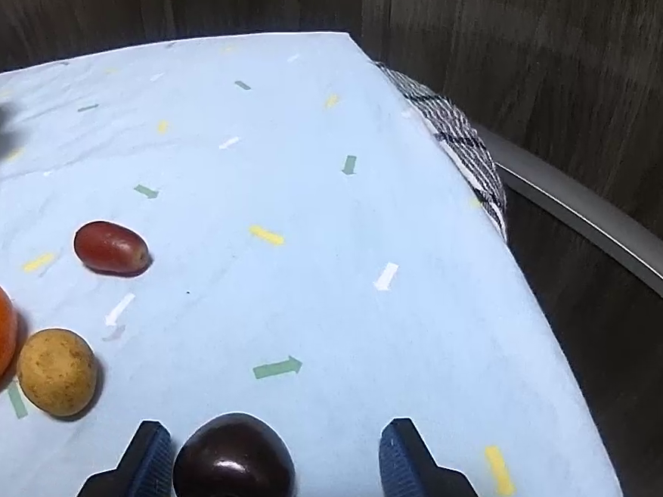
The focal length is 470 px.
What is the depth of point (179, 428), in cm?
13.2
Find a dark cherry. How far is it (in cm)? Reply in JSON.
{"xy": [234, 475], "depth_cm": 10.1}
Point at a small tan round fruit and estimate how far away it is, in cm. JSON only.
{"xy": [58, 371], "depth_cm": 12.6}
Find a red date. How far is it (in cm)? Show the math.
Pixel: (111, 248)
Edges: (108, 275), (117, 224)
Span in the image = sqrt((117 - 108)^2 + (275 - 224)^2) = 52 px
Real span: about 2.0 cm
Distance from the camera = focal length * real span / span in the image = 470 * 2.0 / 52 = 18.1 cm
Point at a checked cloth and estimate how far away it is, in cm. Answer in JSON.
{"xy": [465, 150], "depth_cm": 22.4}
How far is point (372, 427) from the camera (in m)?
0.128
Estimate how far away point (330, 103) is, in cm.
24.5
